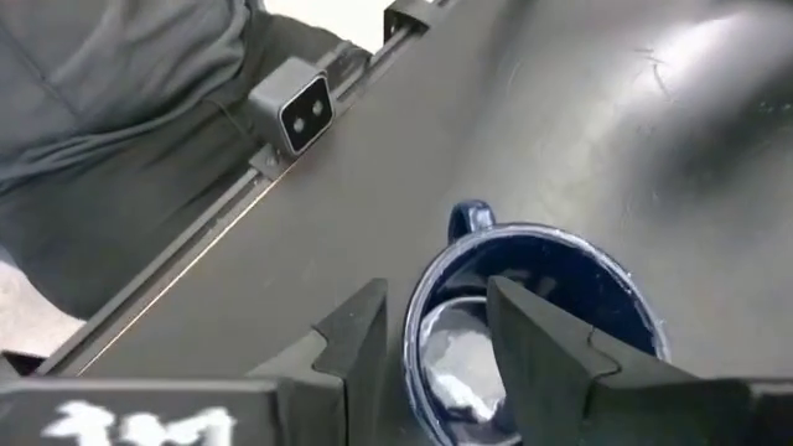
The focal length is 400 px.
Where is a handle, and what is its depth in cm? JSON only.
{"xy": [472, 217], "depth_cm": 17.7}
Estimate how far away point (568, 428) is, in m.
0.065
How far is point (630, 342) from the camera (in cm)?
15.2
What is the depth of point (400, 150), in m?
0.284
